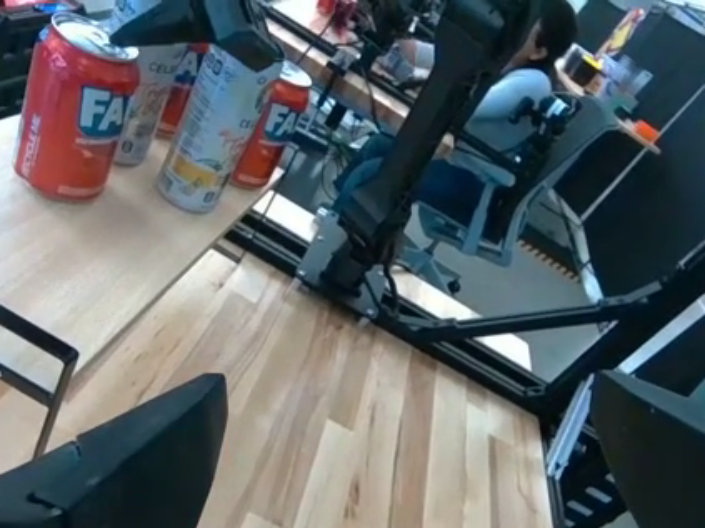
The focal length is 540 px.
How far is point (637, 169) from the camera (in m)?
4.592
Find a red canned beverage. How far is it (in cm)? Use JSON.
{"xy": [85, 72], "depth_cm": 34.9}
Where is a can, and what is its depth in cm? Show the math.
Location: (289, 97)
Opposite edges: (249, 187), (301, 70)
Size in the image = √((301 - 249)² + (187 - 70)²) = 128 px
Physical size ≈ 12.7 cm
Distance = focal length · physical size / size in the image = 540 · 12.7 / 128 = 53.6 cm
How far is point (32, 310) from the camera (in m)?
0.333
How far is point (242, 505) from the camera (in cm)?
47.6
